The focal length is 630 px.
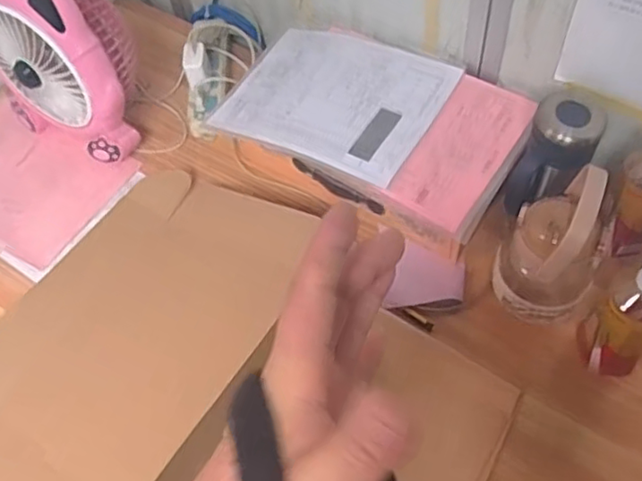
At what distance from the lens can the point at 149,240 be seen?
2.935ft

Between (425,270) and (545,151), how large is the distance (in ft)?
0.67

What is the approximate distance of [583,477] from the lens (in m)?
0.67

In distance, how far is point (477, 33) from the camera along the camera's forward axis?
0.78 metres

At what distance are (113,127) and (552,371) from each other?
675mm

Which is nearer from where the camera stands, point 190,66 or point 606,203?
point 606,203

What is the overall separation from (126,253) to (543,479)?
23.64 inches

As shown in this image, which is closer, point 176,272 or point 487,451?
point 487,451

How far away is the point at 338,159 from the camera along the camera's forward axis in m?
0.78

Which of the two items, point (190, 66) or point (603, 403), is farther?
point (190, 66)

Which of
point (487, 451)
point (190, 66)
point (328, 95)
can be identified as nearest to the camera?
point (487, 451)

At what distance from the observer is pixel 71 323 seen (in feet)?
2.84

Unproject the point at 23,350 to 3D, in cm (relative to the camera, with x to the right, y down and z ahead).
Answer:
(-38.1, 14.2, 83.5)

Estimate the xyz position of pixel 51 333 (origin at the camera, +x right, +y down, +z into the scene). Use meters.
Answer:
(-0.354, 0.122, 0.854)

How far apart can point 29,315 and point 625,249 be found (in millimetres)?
762

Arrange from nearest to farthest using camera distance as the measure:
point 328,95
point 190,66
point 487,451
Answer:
point 487,451 < point 328,95 < point 190,66

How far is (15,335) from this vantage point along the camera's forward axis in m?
0.83

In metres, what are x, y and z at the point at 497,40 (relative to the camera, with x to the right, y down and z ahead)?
(0.217, -0.246, 0.769)

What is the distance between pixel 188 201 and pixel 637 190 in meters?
0.58

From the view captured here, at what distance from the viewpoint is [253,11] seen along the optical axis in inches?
39.57

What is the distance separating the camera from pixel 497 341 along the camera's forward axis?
0.80 meters

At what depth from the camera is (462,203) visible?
74.4 centimetres

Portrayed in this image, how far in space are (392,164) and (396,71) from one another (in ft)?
0.51
